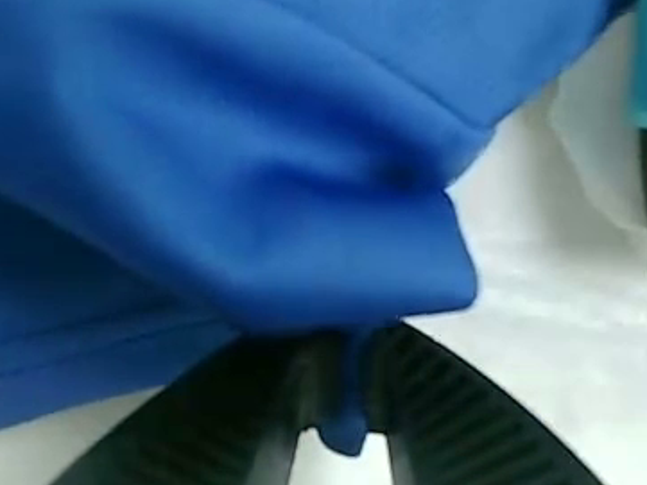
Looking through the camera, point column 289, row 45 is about 100 millimetres away.
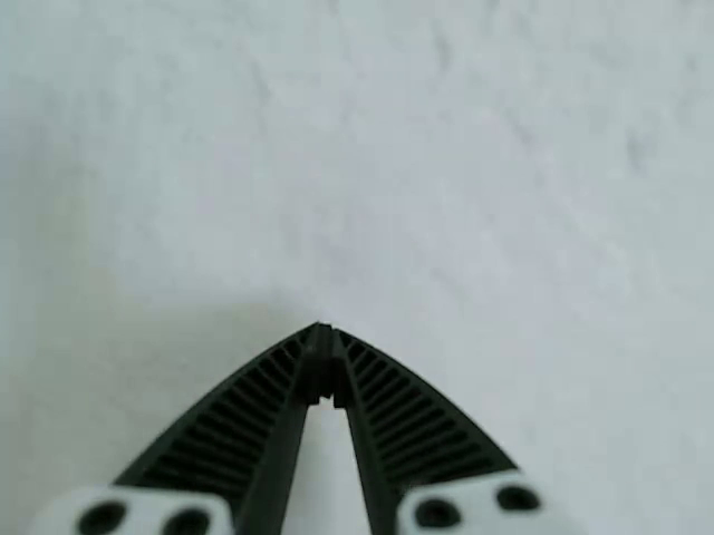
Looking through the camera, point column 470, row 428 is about 91 millimetres away.
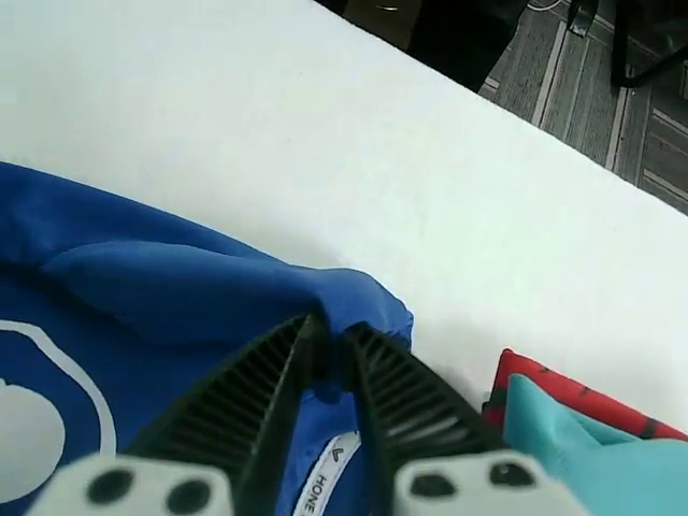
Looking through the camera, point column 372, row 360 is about 110 millimetres away.
